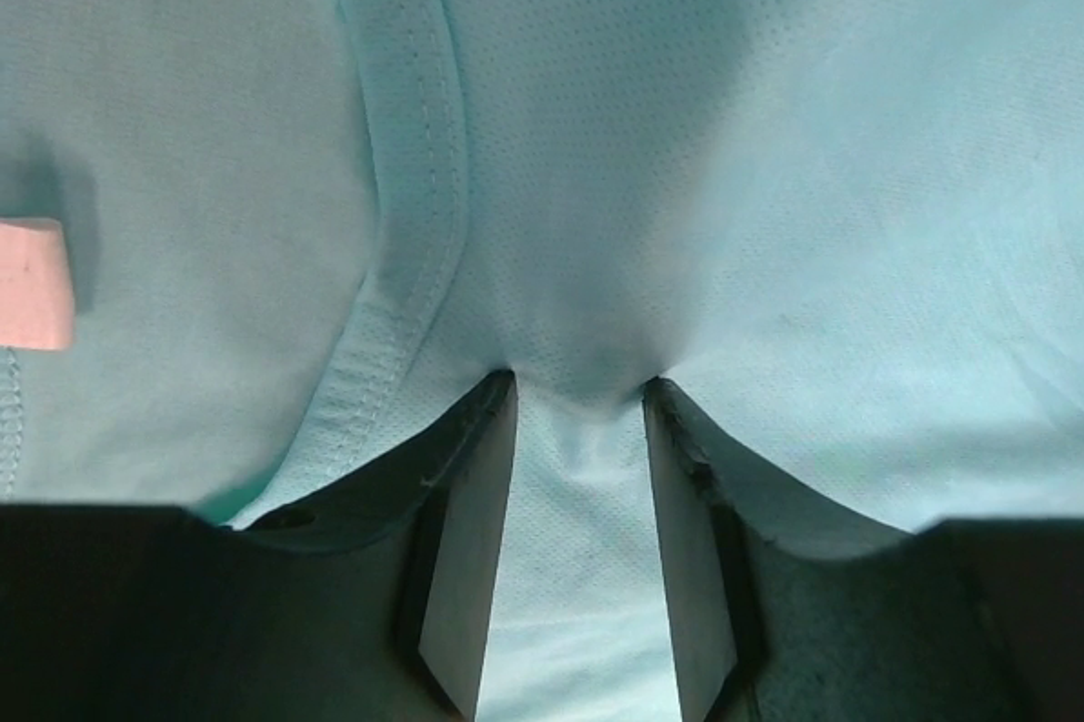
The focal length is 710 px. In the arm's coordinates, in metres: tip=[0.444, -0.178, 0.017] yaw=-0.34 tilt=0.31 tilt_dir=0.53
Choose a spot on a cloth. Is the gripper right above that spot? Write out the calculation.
Cloth: pixel (786, 131)
Going straight down, the gripper lands at: (575, 384)
Gap right in the image ≈ 0.034 m
Gap up in the image ≈ 0.056 m
Image right, in the arm's axes = (cos(yaw), sin(yaw)) = (cos(-0.34), sin(-0.34)) = (0.943, -0.333)
Image up, in the arm's axes = (-sin(yaw), cos(yaw)) = (0.333, 0.943)
Move = gap right × image right + gap up × image up = 0.034 × (0.943, -0.333) + 0.056 × (0.333, 0.943) = (0.051, 0.041) m
Target = tip + move = (0.444, -0.178) + (0.051, 0.041) = (0.495, -0.137) m
Distance to move = √(0.051² + 0.041²) = 0.065 m
Lined up (within 0.02 m)? 0.065 ≥ 0.02, so no
